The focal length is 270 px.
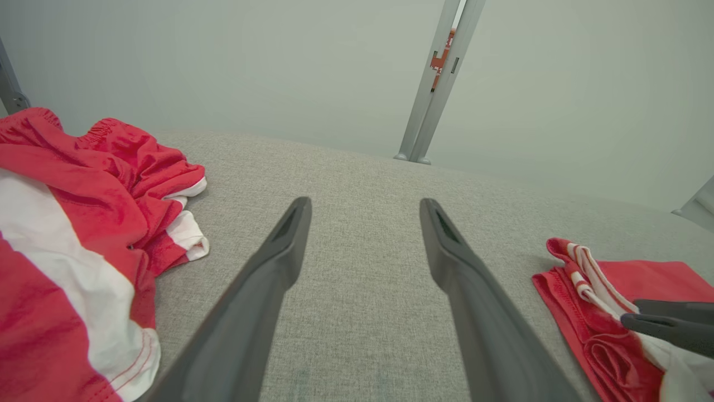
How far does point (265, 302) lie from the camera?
2.67 inches

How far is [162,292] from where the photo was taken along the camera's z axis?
0.608 feet

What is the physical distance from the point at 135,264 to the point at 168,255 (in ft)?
0.144

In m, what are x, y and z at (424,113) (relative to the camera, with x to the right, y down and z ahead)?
(0.172, -0.201, 0.690)

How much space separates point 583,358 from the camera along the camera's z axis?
19.5cm

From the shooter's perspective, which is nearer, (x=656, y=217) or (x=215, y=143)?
(x=215, y=143)

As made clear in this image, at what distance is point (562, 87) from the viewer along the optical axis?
654 mm

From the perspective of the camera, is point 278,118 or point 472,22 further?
point 278,118

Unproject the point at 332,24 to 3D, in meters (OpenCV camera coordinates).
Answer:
(-0.053, -0.357, 0.575)

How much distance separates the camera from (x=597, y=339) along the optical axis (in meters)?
0.196

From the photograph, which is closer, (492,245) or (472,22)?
(492,245)

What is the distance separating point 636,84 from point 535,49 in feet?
1.001

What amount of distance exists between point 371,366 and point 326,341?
3.3cm

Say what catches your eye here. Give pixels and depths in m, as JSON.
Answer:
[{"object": "metal post", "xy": [435, 84], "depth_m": 0.651}]

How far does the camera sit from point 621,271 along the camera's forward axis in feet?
0.862

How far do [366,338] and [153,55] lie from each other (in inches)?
29.25

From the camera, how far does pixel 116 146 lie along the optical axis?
24.5 cm

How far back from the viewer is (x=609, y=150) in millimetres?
751
